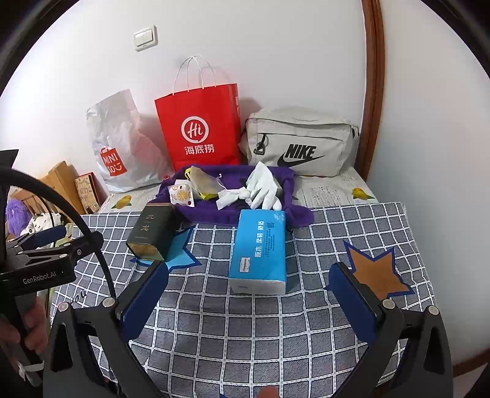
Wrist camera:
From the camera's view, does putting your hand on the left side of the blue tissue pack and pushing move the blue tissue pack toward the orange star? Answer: yes
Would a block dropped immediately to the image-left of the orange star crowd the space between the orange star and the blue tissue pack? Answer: yes
